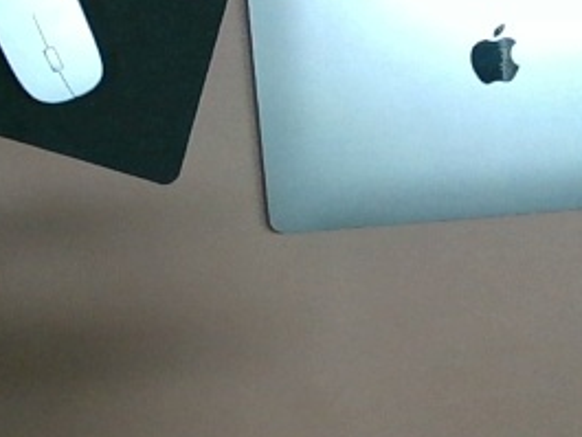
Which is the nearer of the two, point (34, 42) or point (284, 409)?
point (34, 42)

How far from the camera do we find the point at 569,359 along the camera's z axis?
1.931 ft

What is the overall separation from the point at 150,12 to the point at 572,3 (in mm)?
268

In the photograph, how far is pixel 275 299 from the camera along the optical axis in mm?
581

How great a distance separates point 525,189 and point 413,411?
172mm

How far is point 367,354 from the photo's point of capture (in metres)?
0.589

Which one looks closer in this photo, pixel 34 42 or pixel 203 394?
pixel 34 42

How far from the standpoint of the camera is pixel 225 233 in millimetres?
572

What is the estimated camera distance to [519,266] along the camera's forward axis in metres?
0.575

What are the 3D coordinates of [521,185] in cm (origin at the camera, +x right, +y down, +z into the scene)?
(15.0, -2.2, 55.9)

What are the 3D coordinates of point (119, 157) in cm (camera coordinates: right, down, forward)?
(-11.4, -4.1, 56.2)

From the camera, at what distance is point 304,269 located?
57.7 cm

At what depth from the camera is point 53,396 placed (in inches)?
23.53

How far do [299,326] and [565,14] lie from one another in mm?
267

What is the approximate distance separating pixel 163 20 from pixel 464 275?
10.26 inches

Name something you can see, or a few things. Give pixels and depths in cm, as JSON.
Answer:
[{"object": "white mouse", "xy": [40, 14], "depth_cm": 52.1}, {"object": "silver-grey laptop", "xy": [490, 47], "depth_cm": 53.9}]

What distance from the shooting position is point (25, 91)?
55.3 centimetres
